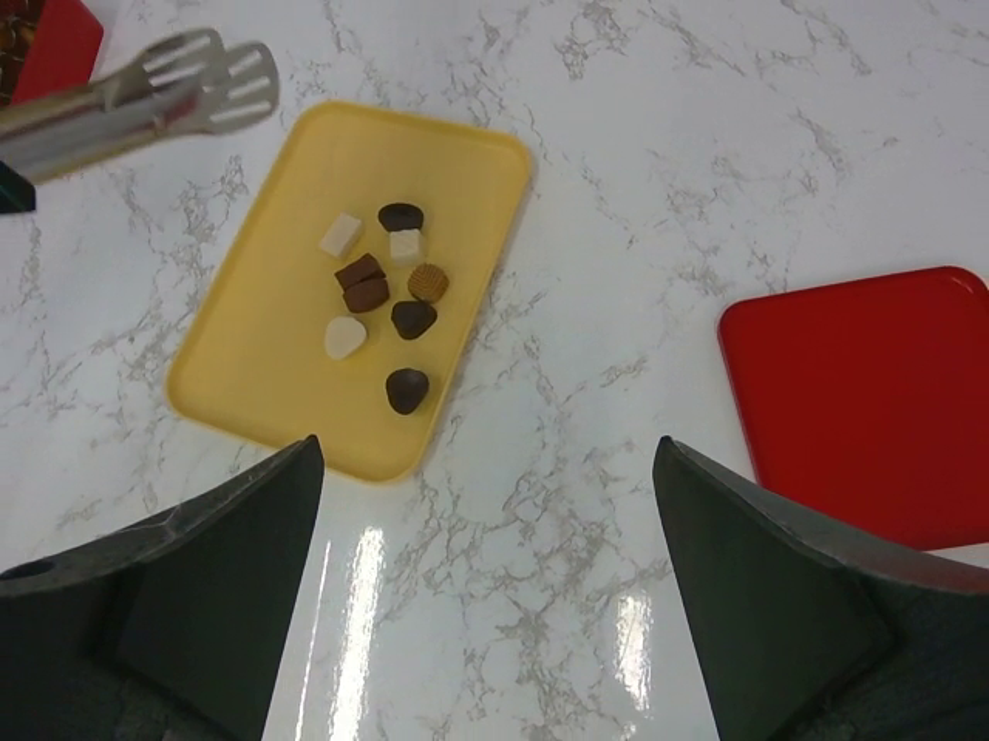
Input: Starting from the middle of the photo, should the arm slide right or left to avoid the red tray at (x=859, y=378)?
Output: left
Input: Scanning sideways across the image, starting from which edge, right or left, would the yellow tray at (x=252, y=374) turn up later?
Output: right
